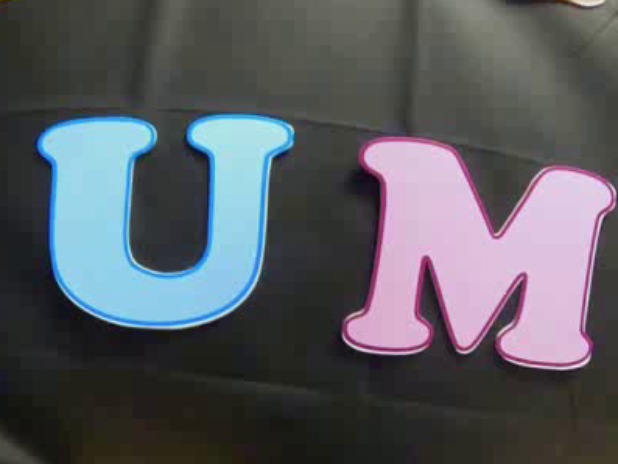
depth from camera for the surface at x=210, y=210
Answer:
62.0 cm
Under 40 cm from the camera, the surface at x=382, y=388?
Answer:
no
If you stretched a string from the surface at x=178, y=95 straight to the surface at x=100, y=348, how long would it be?
Answer:
40.5 cm
Could you estimate how far the surface at x=80, y=382 is from the camera?
Answer:
63.1 cm
The surface at x=178, y=95 — depth?
Answer:
63.1 cm
How far is the surface at x=159, y=461 from me, looking through this camera?
Answer:
64.3 cm
how far apart the surface at x=382, y=388 and the surface at x=528, y=223
Answer:
31.7 cm
